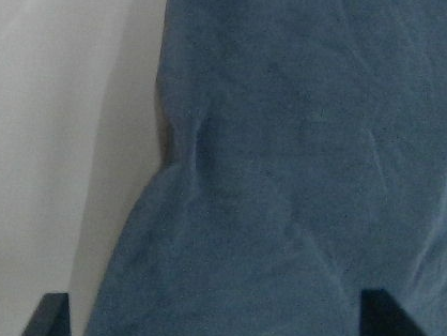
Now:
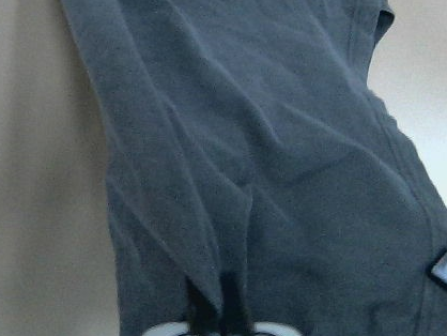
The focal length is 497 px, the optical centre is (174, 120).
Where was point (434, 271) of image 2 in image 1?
out of view
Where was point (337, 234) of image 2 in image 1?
out of view
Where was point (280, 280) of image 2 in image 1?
out of view
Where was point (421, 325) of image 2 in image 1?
out of view
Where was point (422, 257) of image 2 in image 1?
out of view
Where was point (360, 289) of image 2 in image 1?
out of view
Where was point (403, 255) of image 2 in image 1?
out of view
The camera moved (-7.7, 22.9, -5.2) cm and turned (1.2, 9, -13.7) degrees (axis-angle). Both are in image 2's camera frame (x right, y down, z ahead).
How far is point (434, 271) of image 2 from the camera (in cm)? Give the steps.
In image 1: out of view, so can't triangulate
Estimated depth ≈ 22.3 cm
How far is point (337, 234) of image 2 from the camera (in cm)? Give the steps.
In image 1: out of view, so can't triangulate
Estimated depth ≈ 20.8 cm
